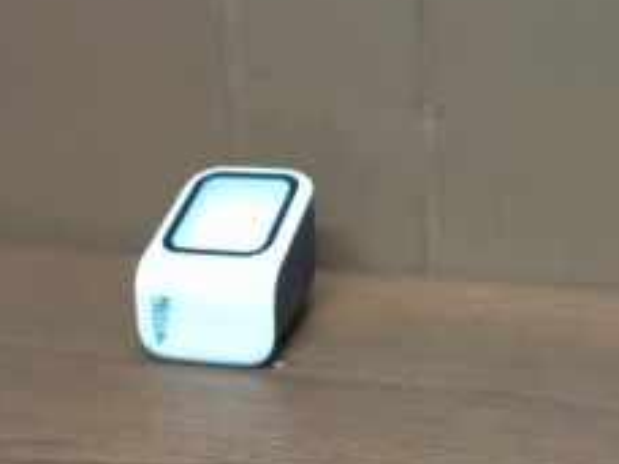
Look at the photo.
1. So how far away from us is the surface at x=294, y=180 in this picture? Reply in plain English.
Its depth is about 58.7 cm.
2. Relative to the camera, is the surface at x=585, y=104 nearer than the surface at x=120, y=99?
yep
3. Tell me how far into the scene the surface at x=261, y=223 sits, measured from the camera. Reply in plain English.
It's about 55.6 cm away.
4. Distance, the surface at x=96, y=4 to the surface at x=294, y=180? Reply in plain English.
Approximately 21.6 cm.
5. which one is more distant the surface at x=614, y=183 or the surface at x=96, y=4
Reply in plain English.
The surface at x=96, y=4 is the farther one.
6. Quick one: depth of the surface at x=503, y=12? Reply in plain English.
Its depth is about 57.0 cm.
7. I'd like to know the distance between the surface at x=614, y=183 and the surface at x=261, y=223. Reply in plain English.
Around 23.5 cm, point to point.
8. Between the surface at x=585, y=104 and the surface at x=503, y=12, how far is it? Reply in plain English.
Just about 7.9 cm.
